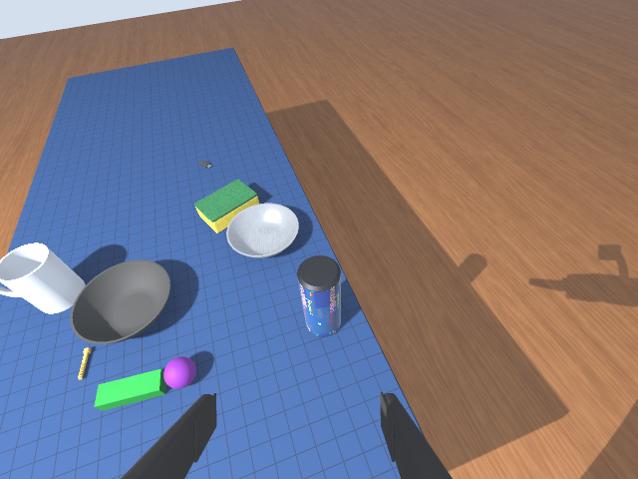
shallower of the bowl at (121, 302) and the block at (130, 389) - the block
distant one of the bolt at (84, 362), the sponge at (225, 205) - the sponge
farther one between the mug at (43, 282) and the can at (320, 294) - the mug
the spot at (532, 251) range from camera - 137.3 cm
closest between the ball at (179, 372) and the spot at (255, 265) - the ball at (179, 372)
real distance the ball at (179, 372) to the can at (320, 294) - 21.2 cm
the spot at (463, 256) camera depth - 137.5 cm
